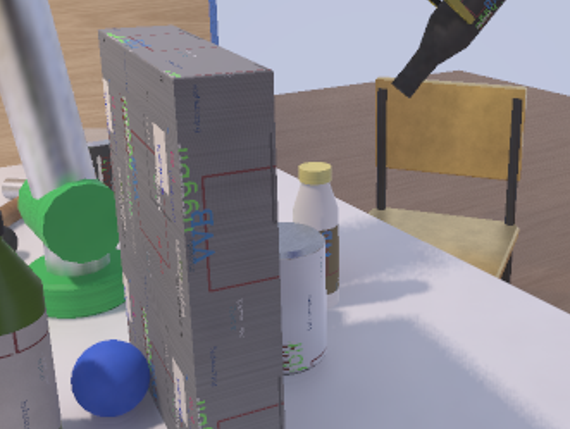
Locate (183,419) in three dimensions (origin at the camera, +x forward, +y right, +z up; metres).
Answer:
(0.558, -0.067, -0.136)

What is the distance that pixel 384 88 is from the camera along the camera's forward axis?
2.26m

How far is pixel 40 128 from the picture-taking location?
0.74 metres

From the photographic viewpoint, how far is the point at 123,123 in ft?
1.93

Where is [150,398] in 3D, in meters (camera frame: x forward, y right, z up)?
(0.657, -0.104, -0.144)

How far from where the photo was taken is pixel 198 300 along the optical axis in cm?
49.0

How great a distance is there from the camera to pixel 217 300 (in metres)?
0.49

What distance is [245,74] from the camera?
456mm

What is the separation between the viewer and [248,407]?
0.53 m

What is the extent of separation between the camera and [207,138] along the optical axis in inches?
18.09

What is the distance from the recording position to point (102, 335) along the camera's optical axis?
0.76 m

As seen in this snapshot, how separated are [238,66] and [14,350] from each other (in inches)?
9.43

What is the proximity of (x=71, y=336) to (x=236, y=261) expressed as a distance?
1.056 ft

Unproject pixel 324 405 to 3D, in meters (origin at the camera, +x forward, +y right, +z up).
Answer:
(0.635, 0.031, -0.148)
